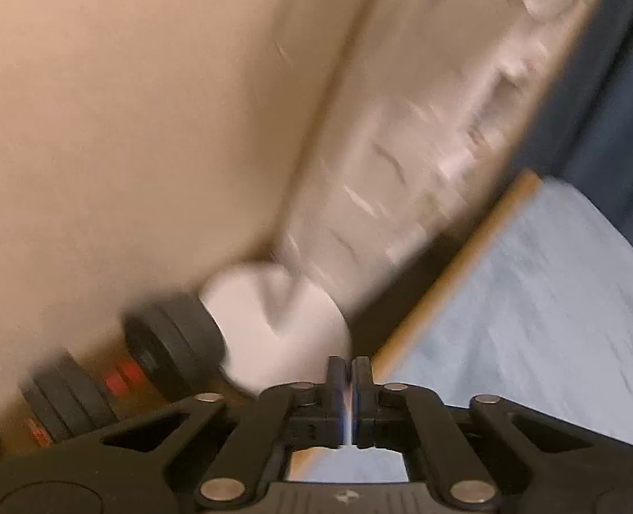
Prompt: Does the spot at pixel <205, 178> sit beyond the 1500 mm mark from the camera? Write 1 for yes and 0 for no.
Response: 0

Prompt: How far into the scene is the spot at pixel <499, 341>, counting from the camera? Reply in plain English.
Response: 454 mm, roughly.

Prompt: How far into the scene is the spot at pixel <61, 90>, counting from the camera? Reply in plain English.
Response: About 366 mm.

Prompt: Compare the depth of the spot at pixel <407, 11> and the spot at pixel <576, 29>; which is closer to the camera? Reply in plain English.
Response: It's the spot at pixel <407, 11>.

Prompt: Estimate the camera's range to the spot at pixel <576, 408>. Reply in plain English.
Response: Depth: 425 mm.

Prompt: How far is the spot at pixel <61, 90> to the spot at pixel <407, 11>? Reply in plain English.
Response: The distance is about 418 mm.

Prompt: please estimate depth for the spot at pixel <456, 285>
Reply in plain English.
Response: 505 mm, roughly.

